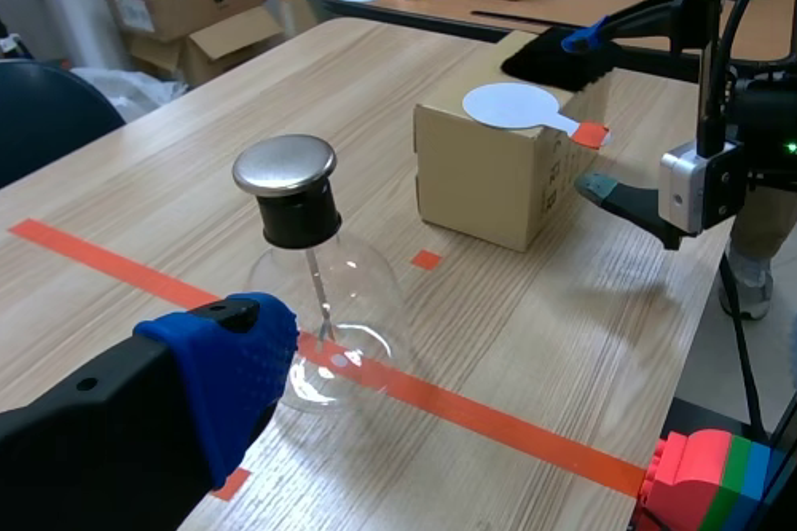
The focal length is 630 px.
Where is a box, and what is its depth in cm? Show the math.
Location: (491, 182)
Endpoints: (449, 73), (535, 235)
Span in pixels = sqrt((535 - 449)^2 + (235 - 73)^2) = 183 px
Physical span: about 14.3 cm
Depth = focal length * physical span / span in pixels = 630 * 14.3 / 183 = 49.2 cm
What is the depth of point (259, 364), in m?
0.101
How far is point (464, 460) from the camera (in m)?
0.361
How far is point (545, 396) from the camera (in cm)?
39.5
